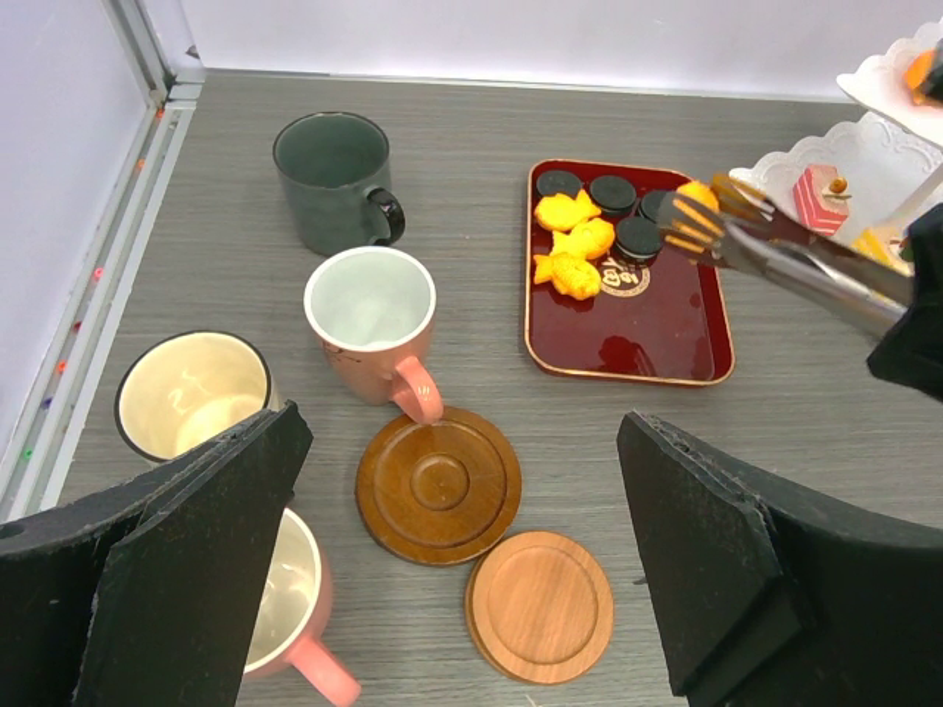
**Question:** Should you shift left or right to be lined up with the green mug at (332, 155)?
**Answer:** left

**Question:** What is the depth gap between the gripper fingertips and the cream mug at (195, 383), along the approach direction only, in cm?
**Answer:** ~14.8 centimetres

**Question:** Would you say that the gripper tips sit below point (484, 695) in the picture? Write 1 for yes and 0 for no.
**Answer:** 0

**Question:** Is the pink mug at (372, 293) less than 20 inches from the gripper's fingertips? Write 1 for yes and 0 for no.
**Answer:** 1

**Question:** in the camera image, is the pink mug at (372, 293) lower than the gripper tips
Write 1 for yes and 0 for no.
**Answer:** 0

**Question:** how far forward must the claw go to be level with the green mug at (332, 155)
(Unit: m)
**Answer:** ~0.366 metres

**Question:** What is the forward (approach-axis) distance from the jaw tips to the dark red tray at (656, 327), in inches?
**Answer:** ~9.7 inches

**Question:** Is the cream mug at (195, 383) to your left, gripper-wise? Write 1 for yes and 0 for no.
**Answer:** 1

